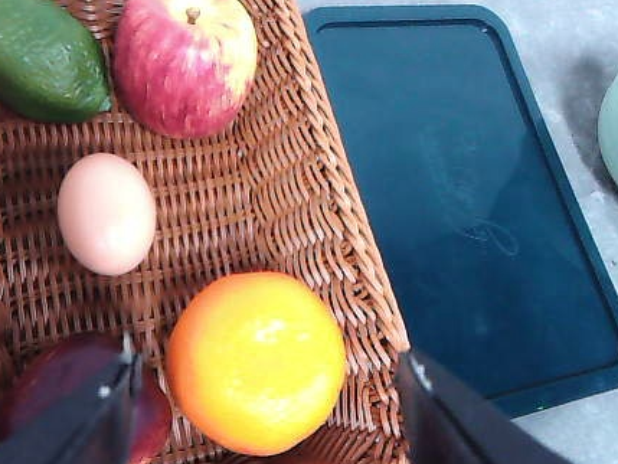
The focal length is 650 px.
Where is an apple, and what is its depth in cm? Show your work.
Location: (185, 64)
Opposite edges: (114, 51), (255, 67)
Size in the image = √((255 − 114)² + (67 − 51)²) = 142 px
Physical size ≈ 6.8 cm
Depth = focal length × physical size / size in the image = 650 × 6.8 / 142 = 31.1 cm
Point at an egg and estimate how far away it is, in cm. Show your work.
Location: (107, 215)
Opposite edges: (106, 153), (106, 274)
Size in the image = 274 − 153 = 121 px
Physical size ≈ 5.6 cm
Depth = focal length × physical size / size in the image = 650 × 5.6 / 121 = 30.1 cm
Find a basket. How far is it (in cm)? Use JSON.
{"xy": [258, 196], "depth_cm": 35.4}
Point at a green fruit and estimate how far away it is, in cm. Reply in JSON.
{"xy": [12, 38], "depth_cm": 29.3}
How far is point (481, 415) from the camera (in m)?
0.098
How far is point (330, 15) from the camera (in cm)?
43.1
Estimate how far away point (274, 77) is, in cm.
34.9
